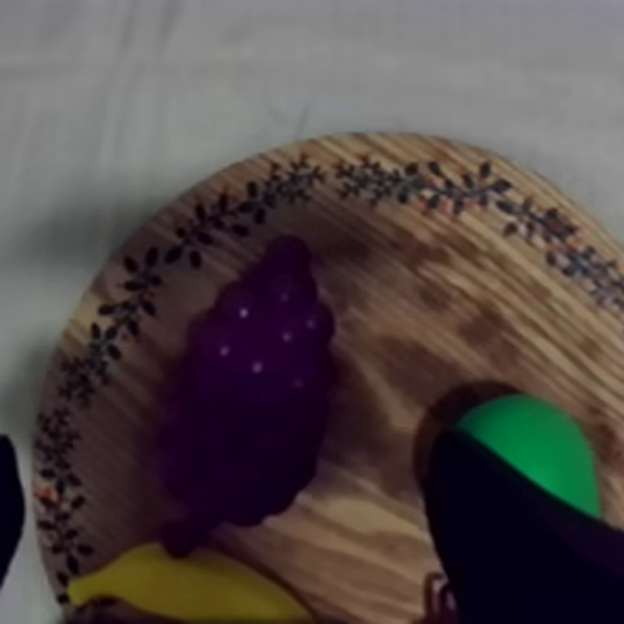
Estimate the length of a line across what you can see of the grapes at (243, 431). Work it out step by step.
Physical span ~ 10.4 cm
Edges: (236, 525), (257, 262)
Apparent span = sqrt((257 - 236)**2 + (525 - 262)**2) = 264 px
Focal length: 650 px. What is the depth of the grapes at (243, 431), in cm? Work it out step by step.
Distance = focal length * physical span / apparent span = 650 * 10.4 / 264 = 25.6 cm
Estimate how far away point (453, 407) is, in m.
0.27
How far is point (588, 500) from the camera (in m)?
0.21
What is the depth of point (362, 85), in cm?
28.6
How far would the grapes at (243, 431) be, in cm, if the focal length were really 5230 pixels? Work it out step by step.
Distance = focal length * physical span / apparent span = 5230 * 10.4 / 264 = 206.0 cm
